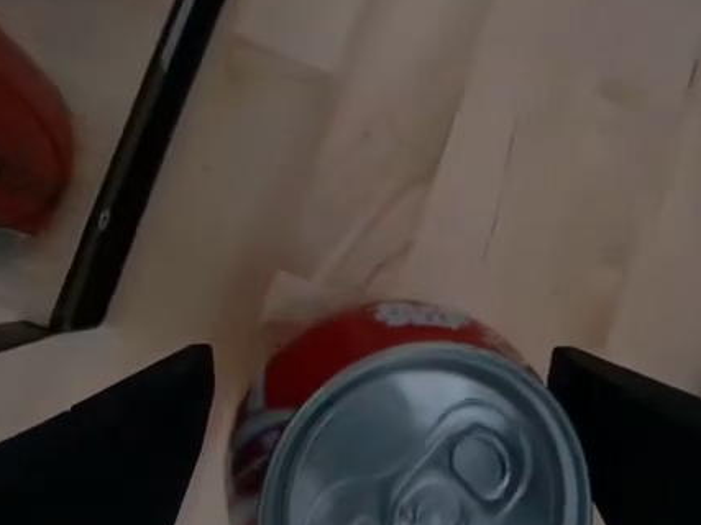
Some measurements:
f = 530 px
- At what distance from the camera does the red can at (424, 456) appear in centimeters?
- 9.0 cm.
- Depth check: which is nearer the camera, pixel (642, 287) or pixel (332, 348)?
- Pixel (332, 348).
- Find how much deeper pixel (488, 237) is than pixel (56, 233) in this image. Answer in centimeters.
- 3.2 cm.
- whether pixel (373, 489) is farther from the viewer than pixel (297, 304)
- No.
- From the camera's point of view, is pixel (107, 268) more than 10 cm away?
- Yes.
